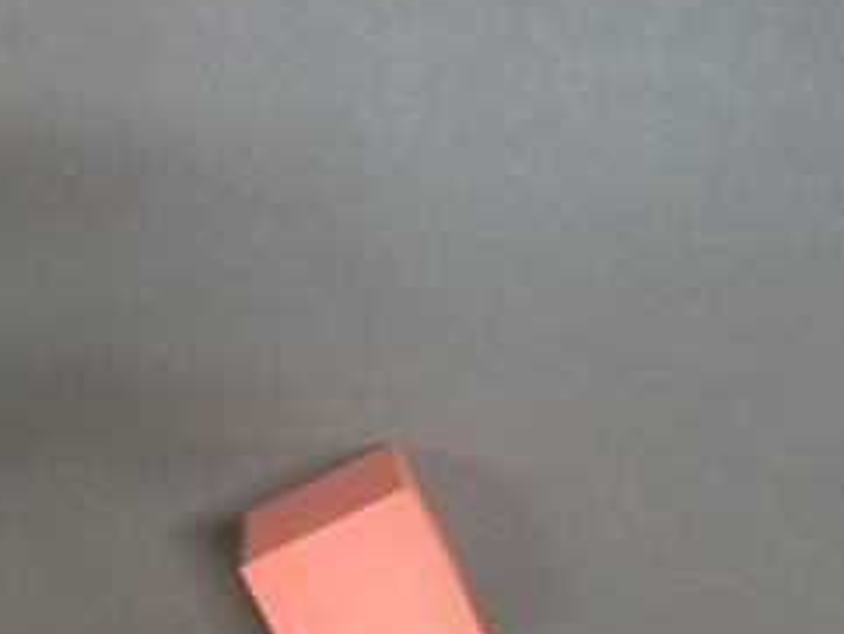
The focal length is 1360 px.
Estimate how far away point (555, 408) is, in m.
0.504
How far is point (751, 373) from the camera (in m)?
0.505
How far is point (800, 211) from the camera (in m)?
0.497
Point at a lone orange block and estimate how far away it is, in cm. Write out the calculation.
Location: (362, 579)
Edges: (266, 625), (442, 538)
Size in the image = √((442 − 266)² + (625 − 538)²) = 196 px
True size ≈ 6.5 cm
Depth = focal length × true size ÷ size in the image = 1360 × 6.5 ÷ 196 = 45.1 cm
